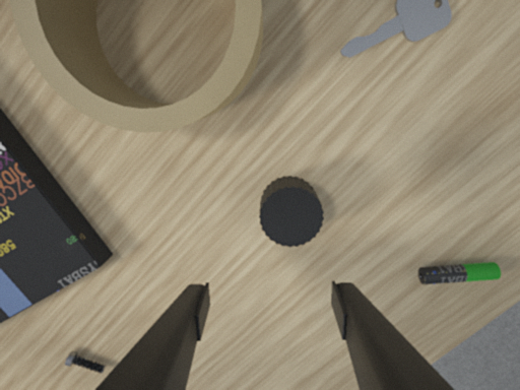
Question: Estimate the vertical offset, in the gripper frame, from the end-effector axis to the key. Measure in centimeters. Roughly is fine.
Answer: up by 10 centimeters

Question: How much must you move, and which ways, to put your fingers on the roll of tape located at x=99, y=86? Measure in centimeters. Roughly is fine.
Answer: left by 8 centimeters, up by 7 centimeters and forward by 5 centimeters

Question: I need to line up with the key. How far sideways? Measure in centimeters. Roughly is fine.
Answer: right by 7 centimeters

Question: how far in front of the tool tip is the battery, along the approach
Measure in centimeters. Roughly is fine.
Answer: 7 centimeters

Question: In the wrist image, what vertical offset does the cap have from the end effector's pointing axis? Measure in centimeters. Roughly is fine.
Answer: up by 1 centimeter

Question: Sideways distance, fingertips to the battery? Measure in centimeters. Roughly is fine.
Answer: right by 11 centimeters

